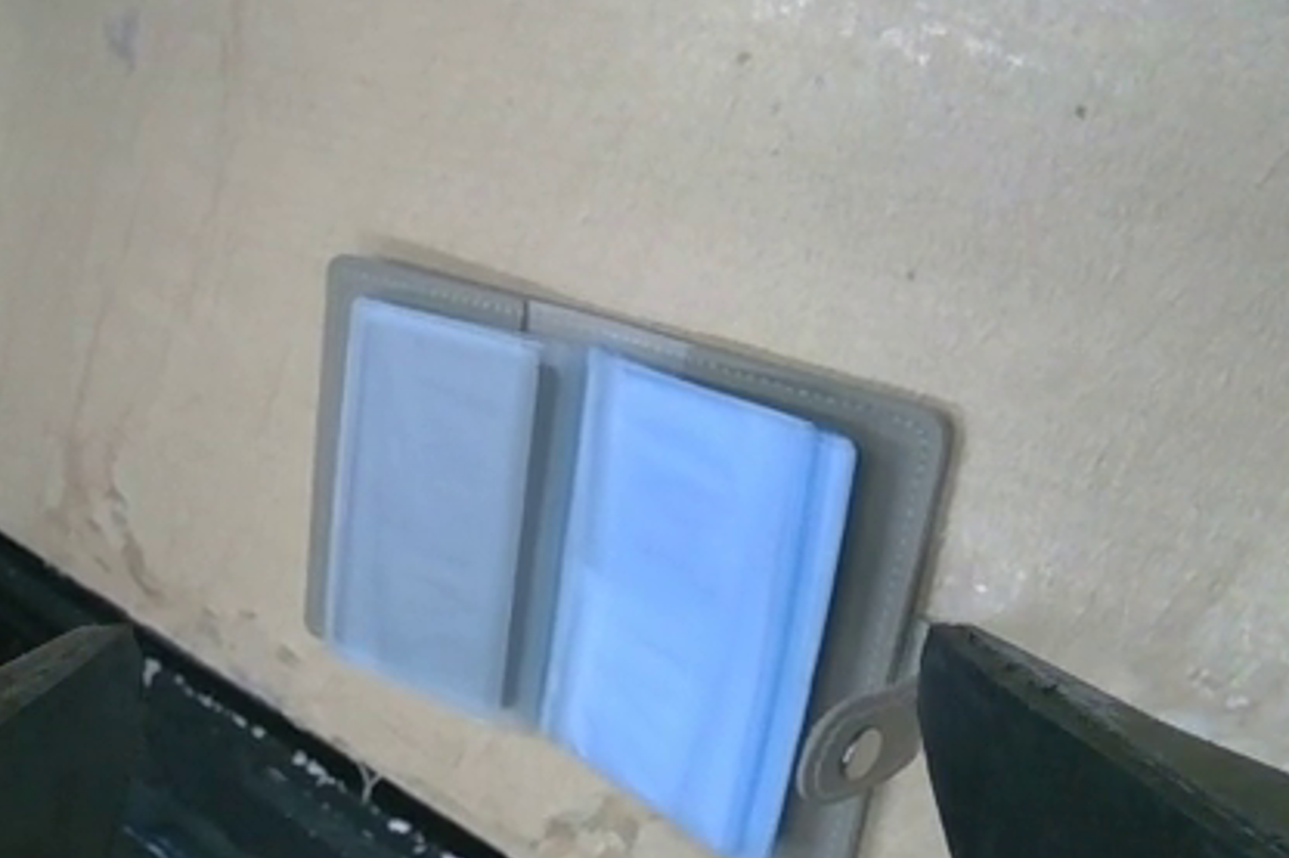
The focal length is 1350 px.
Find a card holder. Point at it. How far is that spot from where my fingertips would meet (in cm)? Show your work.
Where the fingertips would meet: pixel (522, 673), depth: about 14.8 cm
Card holder: pixel (627, 506), depth: about 29.3 cm
Forward = object depth - fingertip depth = 29.3 - 14.8 = 14.5 cm
Right of the fingertips: about 2.1 cm
Down from the fingertips: about -1.0 cm
Straight-line distance = sqrt(forward^2 + right^2 + down^2) = sqrt(14.5^2 + 2.1^2 + (-1.0)^2) = 14.7 cm
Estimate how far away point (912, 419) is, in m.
0.257
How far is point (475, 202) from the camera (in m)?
0.320
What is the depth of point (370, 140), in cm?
33.8
